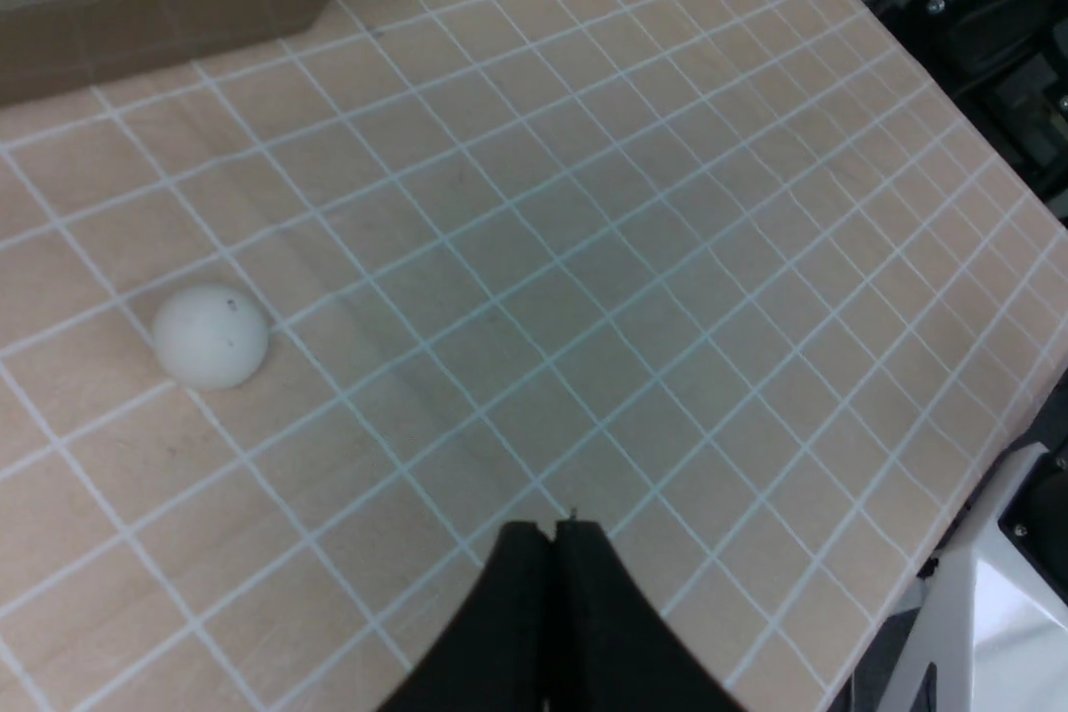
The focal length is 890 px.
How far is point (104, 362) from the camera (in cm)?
32.3
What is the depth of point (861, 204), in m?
0.595
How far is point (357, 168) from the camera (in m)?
0.418
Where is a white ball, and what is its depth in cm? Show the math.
Pixel: (208, 322)
Edge pixels: (209, 284), (209, 389)
Span in pixels = 389 - 284 = 105 px
True span ≈ 3.7 cm
Depth = focal length · true span / span in pixels = 890 · 3.7 / 105 = 31.4 cm
